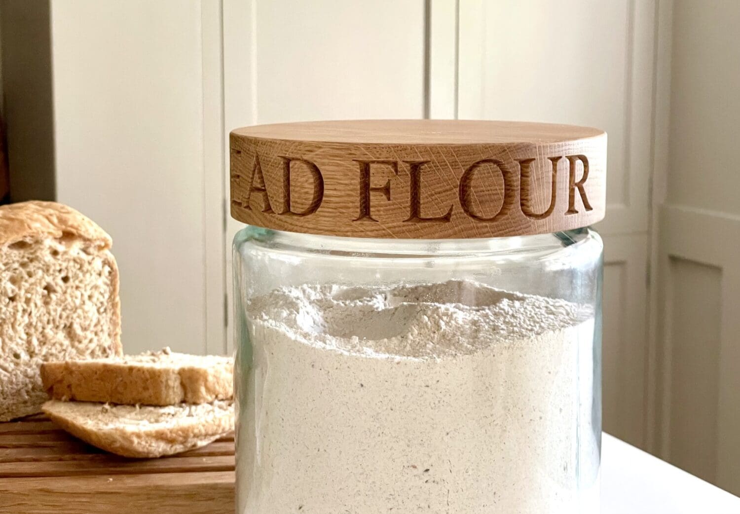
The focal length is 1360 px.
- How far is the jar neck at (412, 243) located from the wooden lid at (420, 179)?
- 26 millimeters or so.
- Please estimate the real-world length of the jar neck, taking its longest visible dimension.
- Estimated 105 millimeters.
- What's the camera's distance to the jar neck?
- 400 millimeters.
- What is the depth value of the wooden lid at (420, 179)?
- Somewhere near 381 millimeters.
